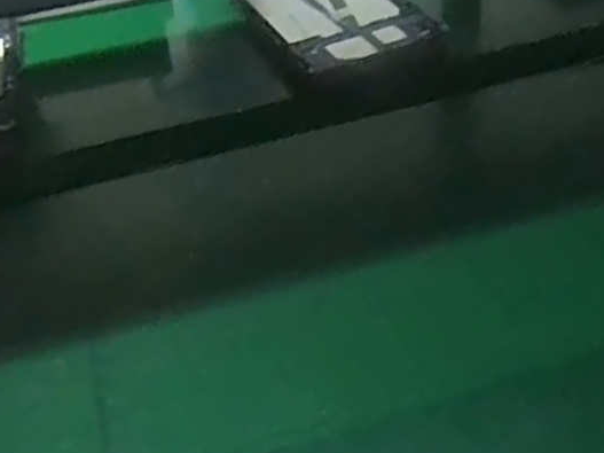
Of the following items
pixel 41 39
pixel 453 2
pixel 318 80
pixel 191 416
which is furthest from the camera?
pixel 453 2

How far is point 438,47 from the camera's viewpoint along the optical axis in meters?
0.76

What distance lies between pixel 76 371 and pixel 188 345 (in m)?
0.08

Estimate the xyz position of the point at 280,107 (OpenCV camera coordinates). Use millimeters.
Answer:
(-21, -112, 691)

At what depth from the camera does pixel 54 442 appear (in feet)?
1.51

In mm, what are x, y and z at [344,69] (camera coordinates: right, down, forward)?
(41, -151, 706)

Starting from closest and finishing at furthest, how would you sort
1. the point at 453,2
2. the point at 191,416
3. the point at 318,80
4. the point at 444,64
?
the point at 191,416 → the point at 318,80 → the point at 444,64 → the point at 453,2

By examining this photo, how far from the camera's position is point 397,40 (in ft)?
2.43

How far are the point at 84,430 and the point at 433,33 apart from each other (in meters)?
0.52

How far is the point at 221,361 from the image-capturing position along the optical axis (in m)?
0.49

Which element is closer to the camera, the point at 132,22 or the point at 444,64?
the point at 444,64

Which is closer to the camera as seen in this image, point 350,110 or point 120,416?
point 120,416

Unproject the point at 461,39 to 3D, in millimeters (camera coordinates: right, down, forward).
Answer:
(241, -283, 1115)

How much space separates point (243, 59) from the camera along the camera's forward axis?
36.96 inches

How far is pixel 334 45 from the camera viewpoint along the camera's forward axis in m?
0.73

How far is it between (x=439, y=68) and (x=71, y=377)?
0.48 metres

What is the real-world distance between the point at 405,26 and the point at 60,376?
0.48 m

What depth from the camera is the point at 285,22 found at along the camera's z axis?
0.76 metres

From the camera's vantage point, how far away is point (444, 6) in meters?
1.09

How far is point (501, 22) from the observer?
1195 millimetres

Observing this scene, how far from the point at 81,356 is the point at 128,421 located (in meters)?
0.08

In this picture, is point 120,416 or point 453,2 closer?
point 120,416

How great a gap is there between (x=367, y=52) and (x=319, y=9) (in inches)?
3.93
